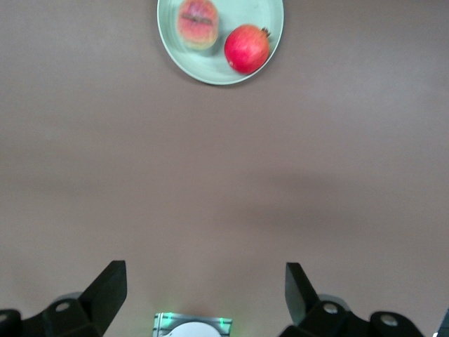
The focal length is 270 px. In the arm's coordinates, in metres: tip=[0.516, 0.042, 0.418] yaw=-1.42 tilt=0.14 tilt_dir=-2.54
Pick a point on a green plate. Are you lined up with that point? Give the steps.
Green plate: at (206, 66)
Spot straight below the gripper: (207, 151)
Error right in the picture: about 0.003 m
Error up in the picture: about 0.167 m
Picture right, in the arm's axes = (cos(yaw), sin(yaw)) = (cos(-1.42), sin(-1.42)) = (0.150, -0.989)
Picture up, in the arm's axes = (-sin(yaw), cos(yaw)) = (0.989, 0.150)
Move = error right * picture right + error up * picture up = 0.003 * (0.150, -0.989) + 0.167 * (0.989, 0.150) = (0.166, 0.022) m
Target = tip + move = (0.516, 0.042) + (0.166, 0.022) = (0.682, 0.064) m
Distance to move = sqrt(0.166^2 + 0.022^2) = 0.167 m
Lined up (within 0.02 m)? 0.167 >= 0.02, so no
